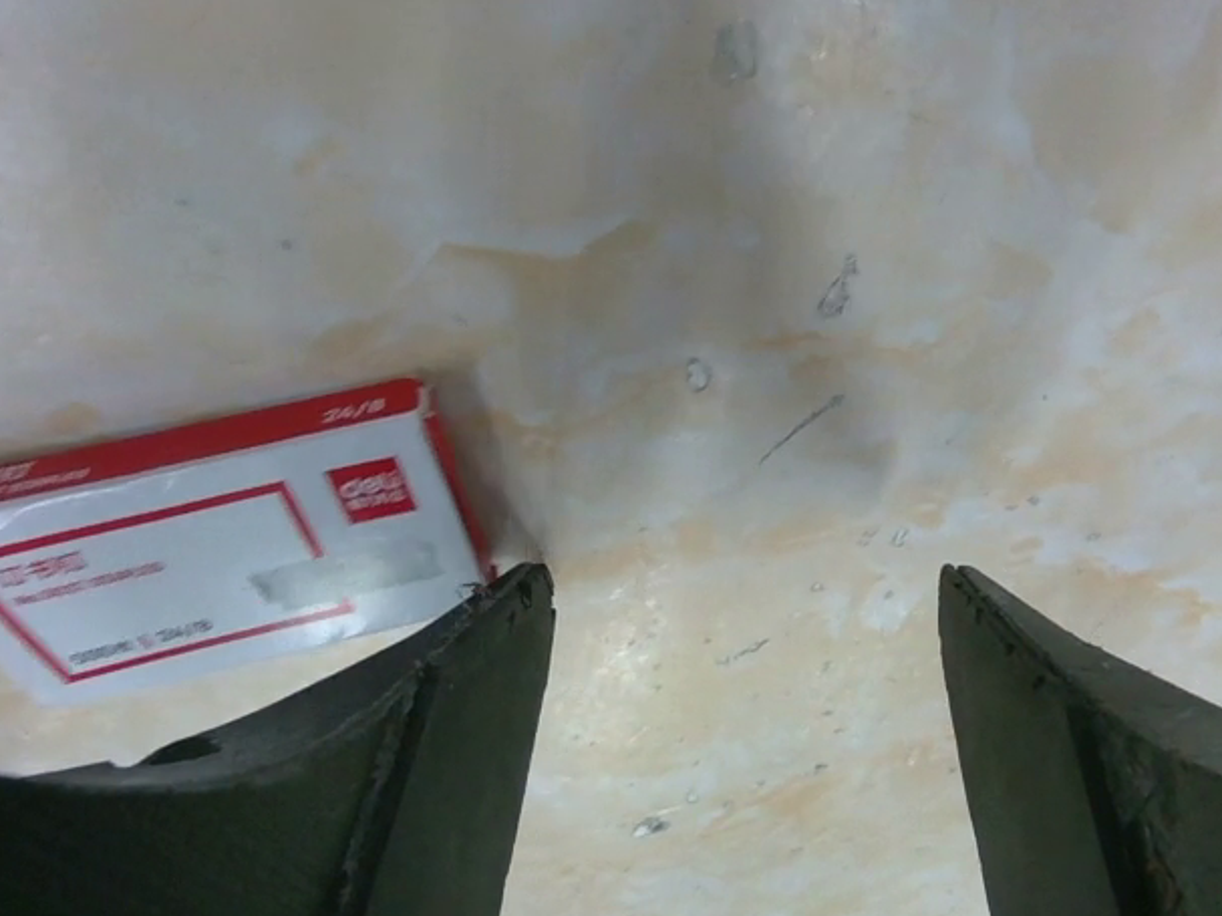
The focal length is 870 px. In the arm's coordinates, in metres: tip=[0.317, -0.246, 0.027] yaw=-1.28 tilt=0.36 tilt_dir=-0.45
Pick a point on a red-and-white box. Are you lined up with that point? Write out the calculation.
Red-and-white box: at (198, 536)
Where the gripper would land: (724, 537)
Error right in the image: about -0.078 m
Error up in the image: about 0.024 m
Image right, in the arm's axes = (cos(yaw), sin(yaw)) = (cos(-1.28), sin(-1.28)) = (0.287, -0.958)
Image up, in the arm's axes = (-sin(yaw), cos(yaw)) = (0.958, 0.287)
Move = error right * image right + error up * image up = -0.078 * (0.287, -0.958) + 0.024 * (0.958, 0.287) = (0.001, 0.082) m
Target = tip + move = (0.317, -0.246) + (0.001, 0.082) = (0.318, -0.164) m
Distance to move = sqrt(0.001^2 + 0.082^2) = 0.082 m
Lined up (within 0.02 m)? 0.082 >= 0.02, so no
